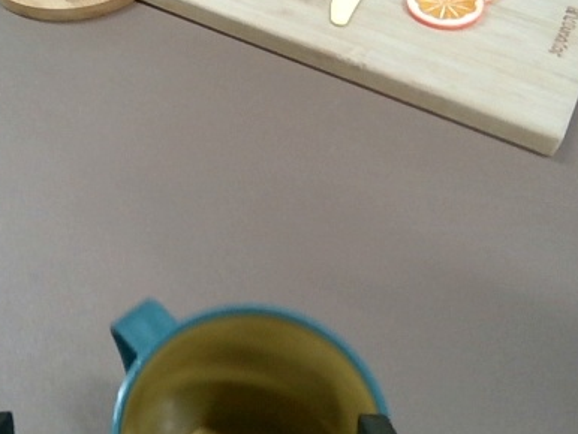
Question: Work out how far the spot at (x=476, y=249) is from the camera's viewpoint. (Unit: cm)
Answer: 33.9 centimetres

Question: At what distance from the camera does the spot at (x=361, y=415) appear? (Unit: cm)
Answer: 15.0 centimetres

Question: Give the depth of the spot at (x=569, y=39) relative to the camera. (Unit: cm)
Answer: 44.7 centimetres

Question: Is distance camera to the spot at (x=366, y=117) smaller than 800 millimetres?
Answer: yes

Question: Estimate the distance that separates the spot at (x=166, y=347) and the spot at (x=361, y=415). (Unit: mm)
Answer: 70 millimetres

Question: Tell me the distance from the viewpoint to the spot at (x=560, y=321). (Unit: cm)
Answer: 31.6 centimetres

